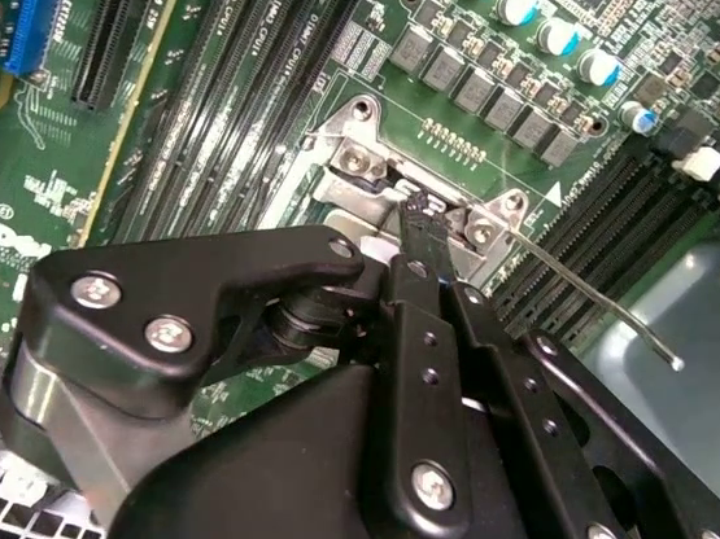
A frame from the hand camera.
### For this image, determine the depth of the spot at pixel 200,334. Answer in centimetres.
Estimated at 7.5 cm.

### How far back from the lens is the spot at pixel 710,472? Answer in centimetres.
Roughly 13.9 cm.

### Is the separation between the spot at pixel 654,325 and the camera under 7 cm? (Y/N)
N

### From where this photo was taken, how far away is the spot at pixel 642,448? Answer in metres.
That's 0.100 m.

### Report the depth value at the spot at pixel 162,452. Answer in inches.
That's 2.7 in.

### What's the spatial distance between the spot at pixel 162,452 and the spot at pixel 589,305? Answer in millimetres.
~156 mm

